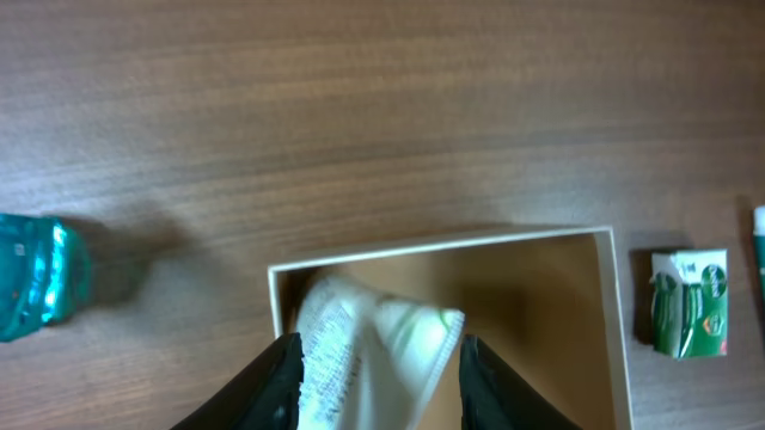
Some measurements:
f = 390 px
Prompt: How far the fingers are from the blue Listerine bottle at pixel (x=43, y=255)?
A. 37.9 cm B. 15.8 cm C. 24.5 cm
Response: C.

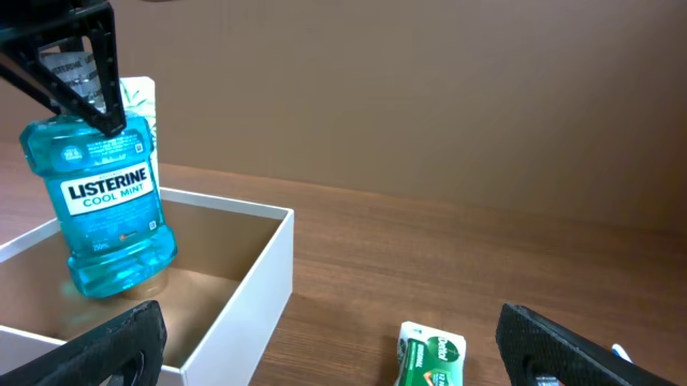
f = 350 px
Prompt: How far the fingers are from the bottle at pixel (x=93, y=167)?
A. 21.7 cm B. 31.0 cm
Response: A.

